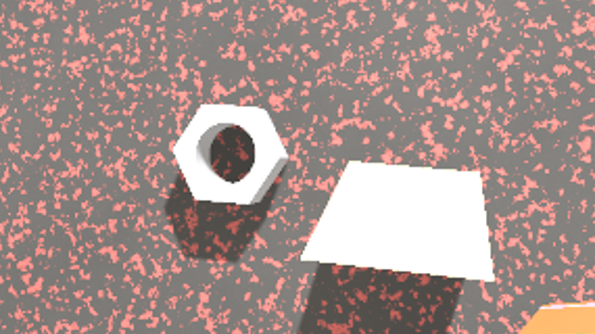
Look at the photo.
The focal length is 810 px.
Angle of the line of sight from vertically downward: 10°
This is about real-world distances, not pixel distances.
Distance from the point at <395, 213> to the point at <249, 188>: 6 centimetres
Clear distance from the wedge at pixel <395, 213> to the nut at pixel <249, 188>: 2 centimetres
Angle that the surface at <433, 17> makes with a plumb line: 90°
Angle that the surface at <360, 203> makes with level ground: 76°
